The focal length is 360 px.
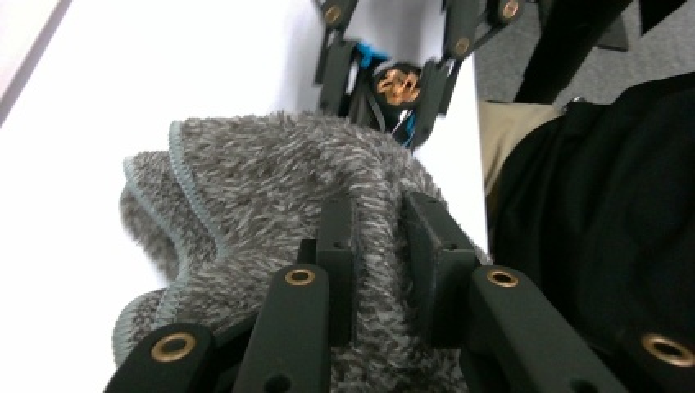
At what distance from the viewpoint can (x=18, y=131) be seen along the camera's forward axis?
0.639 ft

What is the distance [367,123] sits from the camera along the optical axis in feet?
0.504

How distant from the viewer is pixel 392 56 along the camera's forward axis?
9.24 inches

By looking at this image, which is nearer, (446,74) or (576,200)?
(446,74)

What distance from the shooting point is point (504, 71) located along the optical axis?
1088 mm

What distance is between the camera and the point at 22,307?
16.4 centimetres

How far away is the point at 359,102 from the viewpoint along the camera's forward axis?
0.153 meters

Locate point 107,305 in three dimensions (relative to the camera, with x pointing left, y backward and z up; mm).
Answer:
(114, -167, -52)

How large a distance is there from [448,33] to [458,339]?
0.406 ft

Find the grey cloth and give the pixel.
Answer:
[279, 172]

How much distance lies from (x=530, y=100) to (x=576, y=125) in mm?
196

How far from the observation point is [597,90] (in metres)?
1.078

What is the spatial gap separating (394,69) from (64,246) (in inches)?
7.08

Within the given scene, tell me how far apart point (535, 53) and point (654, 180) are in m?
0.266

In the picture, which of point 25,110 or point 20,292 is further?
point 25,110

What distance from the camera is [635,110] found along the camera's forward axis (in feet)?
1.046

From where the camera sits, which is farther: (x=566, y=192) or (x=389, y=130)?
(x=566, y=192)

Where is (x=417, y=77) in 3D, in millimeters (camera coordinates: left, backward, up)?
(-29, -149, 50)
